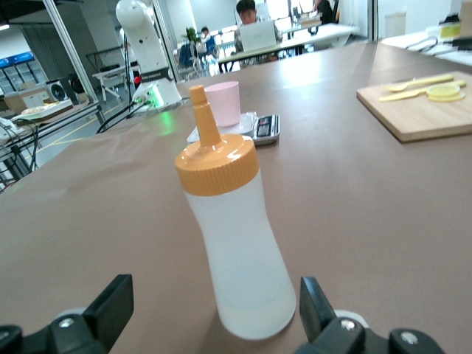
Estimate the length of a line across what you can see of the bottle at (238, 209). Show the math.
Actual size ≈ 4.6 cm
Endpoints: (198, 221), (264, 202)
Apparent size = √((264 − 198)² + (221 − 202)²) = 69 px
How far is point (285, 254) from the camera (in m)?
0.31
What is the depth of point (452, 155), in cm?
40.3
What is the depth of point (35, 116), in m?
1.68
